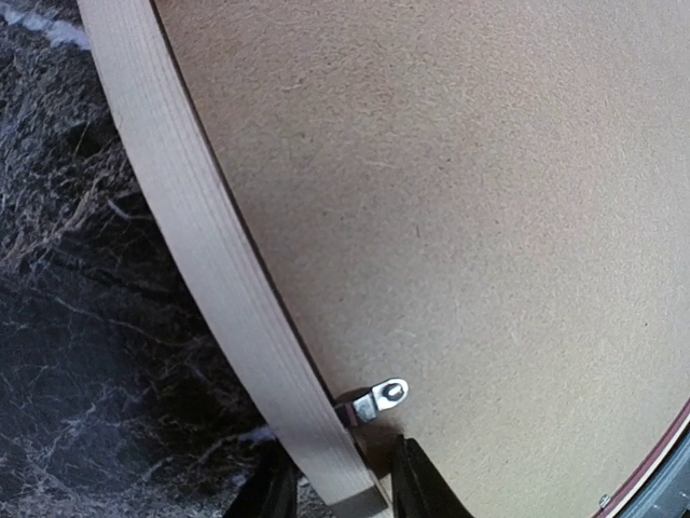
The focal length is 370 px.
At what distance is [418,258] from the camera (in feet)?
0.308

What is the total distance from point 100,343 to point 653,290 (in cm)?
20.7

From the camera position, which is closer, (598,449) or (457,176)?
(457,176)

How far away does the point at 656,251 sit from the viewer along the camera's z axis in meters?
0.120

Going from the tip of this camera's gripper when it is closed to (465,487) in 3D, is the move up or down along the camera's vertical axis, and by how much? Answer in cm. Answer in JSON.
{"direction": "down", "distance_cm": 2.7}

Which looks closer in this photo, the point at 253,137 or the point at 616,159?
the point at 253,137

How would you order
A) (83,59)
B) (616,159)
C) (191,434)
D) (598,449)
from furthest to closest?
1. (598,449)
2. (616,159)
3. (191,434)
4. (83,59)

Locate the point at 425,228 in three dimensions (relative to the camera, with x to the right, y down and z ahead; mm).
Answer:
(23, -8, 94)

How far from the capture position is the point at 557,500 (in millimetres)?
128

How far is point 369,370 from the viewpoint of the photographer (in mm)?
94

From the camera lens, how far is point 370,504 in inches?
3.68

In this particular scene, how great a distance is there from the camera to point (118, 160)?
0.073 meters

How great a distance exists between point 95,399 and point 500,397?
12.0 centimetres

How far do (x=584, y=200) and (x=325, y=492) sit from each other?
0.406 ft

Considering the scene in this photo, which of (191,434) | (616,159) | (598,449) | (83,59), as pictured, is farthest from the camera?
(598,449)

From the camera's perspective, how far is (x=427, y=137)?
0.299 feet

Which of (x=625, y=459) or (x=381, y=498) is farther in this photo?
(x=625, y=459)

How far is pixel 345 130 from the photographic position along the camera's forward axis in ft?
0.285

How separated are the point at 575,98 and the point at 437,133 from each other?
2.39 inches

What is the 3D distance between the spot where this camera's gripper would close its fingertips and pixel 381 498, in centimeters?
2.0

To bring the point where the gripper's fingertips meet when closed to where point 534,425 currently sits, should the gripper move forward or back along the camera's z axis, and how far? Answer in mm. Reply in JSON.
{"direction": "forward", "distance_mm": 20}

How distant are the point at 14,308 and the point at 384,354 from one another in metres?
0.099

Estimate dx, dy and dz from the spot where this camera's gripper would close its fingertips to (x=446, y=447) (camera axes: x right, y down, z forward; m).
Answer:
(0.033, 0.005, 0.011)

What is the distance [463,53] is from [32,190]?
0.393 ft

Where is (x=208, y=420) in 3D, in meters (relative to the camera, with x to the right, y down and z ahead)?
(-0.034, 0.043, 0.089)

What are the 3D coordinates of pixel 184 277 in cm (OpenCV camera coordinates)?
(-3.4, 0.4, 7.9)

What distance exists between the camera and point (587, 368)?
4.58 inches
